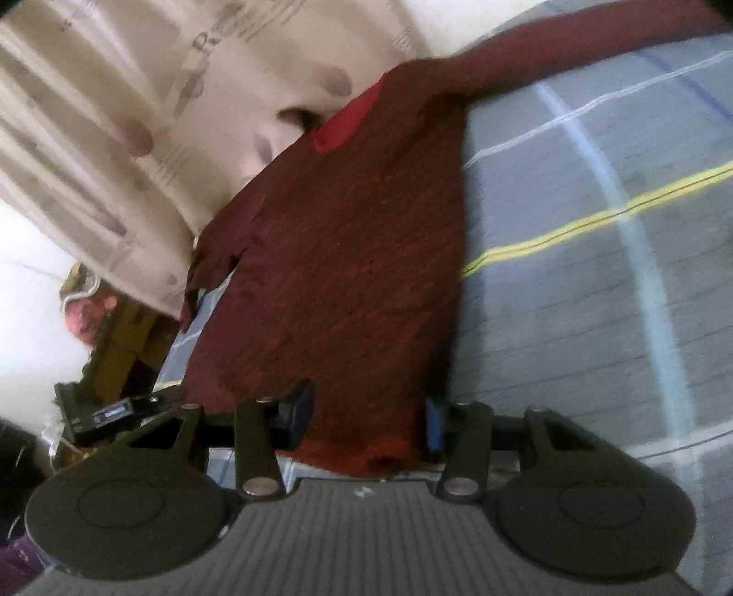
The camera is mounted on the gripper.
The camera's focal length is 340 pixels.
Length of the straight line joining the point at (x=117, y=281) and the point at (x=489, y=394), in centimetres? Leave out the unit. 141.6
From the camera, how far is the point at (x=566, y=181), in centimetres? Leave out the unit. 21.0
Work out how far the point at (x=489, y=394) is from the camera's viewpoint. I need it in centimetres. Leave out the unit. 18.4
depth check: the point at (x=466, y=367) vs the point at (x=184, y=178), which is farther point at (x=184, y=178)
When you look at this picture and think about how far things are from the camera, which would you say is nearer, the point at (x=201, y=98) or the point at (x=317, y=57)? point at (x=317, y=57)
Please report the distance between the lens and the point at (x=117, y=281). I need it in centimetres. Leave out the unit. 112.1
